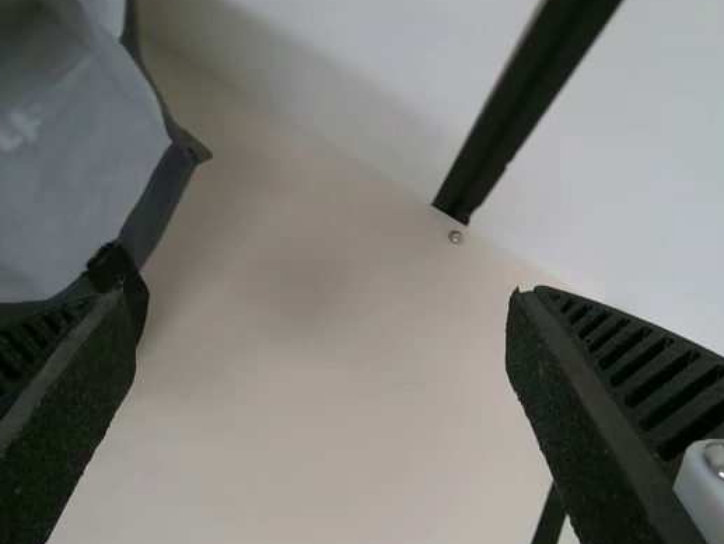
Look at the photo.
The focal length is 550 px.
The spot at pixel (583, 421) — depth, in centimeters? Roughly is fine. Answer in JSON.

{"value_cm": 8}

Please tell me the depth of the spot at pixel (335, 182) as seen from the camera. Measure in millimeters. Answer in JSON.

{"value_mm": 517}

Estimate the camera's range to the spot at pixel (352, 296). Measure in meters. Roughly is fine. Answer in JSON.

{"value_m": 0.46}

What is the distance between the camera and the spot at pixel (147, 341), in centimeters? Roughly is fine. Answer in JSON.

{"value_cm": 41}

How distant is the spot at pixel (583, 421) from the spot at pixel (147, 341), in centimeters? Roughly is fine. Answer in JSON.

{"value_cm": 38}

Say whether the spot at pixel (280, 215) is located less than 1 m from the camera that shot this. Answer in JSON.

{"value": true}

